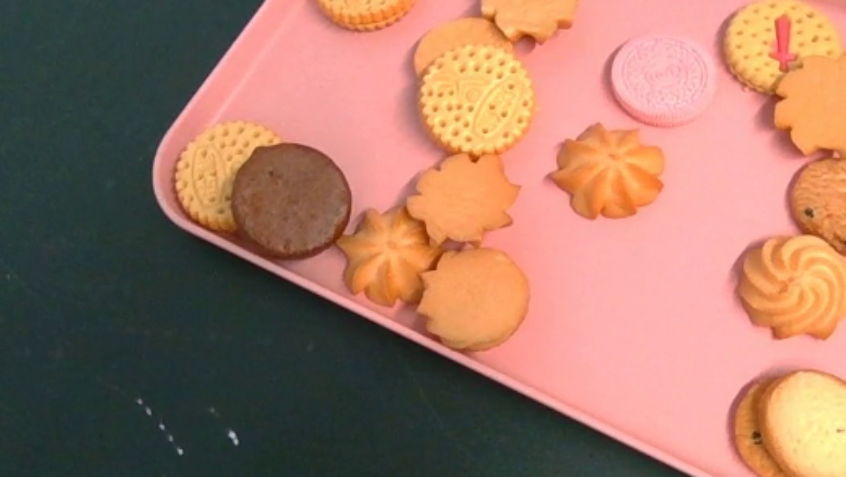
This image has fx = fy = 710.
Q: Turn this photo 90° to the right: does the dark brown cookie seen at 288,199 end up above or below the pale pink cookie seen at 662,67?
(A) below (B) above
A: (B) above
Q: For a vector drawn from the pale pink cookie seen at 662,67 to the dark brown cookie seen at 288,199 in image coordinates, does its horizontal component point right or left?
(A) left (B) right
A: (A) left
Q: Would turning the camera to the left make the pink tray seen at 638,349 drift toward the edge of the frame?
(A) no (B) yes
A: (B) yes
